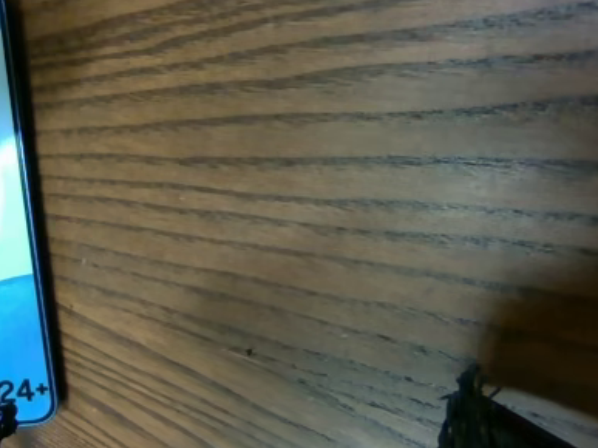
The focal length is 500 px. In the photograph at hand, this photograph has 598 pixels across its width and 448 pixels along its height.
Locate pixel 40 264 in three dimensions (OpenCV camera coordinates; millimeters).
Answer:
(-93, 15, 168)

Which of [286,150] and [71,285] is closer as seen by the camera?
[286,150]

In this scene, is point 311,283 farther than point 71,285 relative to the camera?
No

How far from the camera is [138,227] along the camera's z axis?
150 millimetres

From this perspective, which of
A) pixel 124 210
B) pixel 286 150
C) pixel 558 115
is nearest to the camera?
pixel 558 115

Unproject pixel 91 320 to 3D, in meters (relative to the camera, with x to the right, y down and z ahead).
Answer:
(-0.072, 0.034, 0.166)

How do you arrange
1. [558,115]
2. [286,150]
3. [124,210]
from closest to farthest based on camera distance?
[558,115]
[286,150]
[124,210]

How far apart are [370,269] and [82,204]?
0.320 feet

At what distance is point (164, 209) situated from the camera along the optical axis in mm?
144

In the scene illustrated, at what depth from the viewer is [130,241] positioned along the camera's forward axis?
15.2cm

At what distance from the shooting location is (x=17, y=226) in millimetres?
161

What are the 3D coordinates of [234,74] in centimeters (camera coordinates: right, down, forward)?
(-1.7, -3.8, 12.7)

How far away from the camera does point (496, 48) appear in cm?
10.2

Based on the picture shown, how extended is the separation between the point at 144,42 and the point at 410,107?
7.7 centimetres

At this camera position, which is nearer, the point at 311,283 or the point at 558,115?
the point at 558,115

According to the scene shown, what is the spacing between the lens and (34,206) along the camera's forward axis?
0.559 feet

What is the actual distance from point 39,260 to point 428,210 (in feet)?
0.434

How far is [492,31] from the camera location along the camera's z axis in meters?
0.102

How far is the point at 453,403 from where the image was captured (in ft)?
0.320

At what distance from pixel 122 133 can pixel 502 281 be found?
109mm

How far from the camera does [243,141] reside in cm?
12.9

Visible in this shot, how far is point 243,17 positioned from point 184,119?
3.1cm
